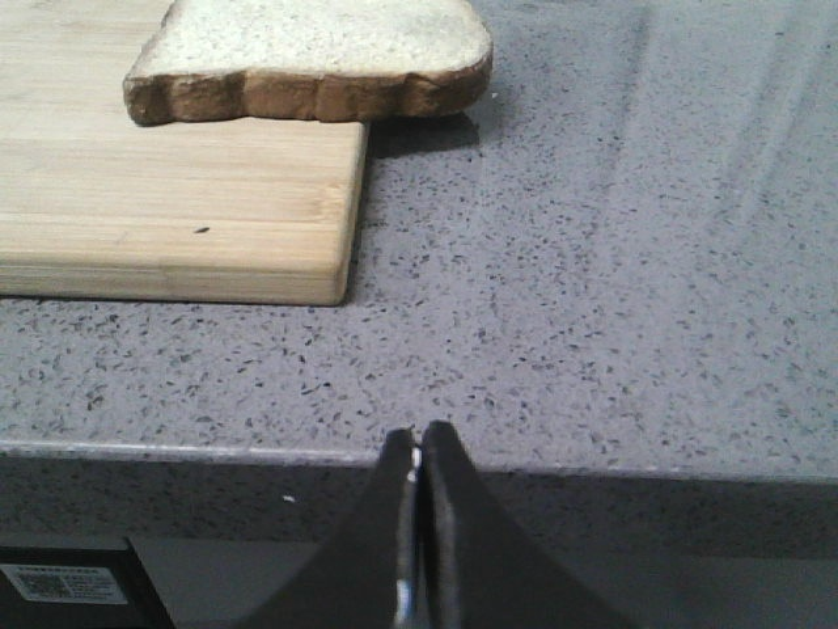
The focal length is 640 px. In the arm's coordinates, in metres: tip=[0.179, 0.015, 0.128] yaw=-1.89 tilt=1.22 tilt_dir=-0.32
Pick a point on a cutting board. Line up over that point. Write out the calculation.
Cutting board: at (169, 169)
Going straight down, the gripper lands at: (431, 552)
Gap right in the image ≈ -0.085 m
Gap up in the image ≈ 0.124 m
Image right, in the arm's axes = (cos(yaw), sin(yaw)) = (cos(-1.89), sin(-1.89)) = (-0.314, -0.949)
Image up, in the arm's axes = (-sin(yaw), cos(yaw)) = (0.949, -0.314)
Move = gap right × image right + gap up × image up = -0.085 × (-0.314, -0.949) + 0.124 × (0.949, -0.314) = (0.144, 0.042) m
Goal = tip + move = (0.179, 0.015) + (0.144, 0.042) = (0.323, 0.057) m
Distance to move = √(0.144² + 0.042²) = 0.150 m
Lined up already (within 0.02 m)? 0.150 ≥ 0.02, so no
